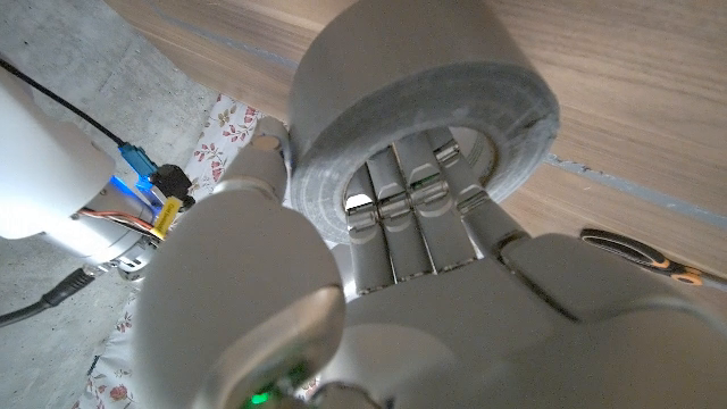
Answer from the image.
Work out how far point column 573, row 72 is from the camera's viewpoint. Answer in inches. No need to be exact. 7 in, roughly.
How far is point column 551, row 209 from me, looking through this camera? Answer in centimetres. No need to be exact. It's roughly 35 cm from the lens.
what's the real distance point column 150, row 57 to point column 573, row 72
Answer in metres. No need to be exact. About 0.89 m.
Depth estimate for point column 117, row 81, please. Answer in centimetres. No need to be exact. Looks like 63 cm.
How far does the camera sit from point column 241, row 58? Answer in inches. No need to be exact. Maybe 18 in.
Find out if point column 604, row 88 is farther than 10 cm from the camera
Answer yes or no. yes
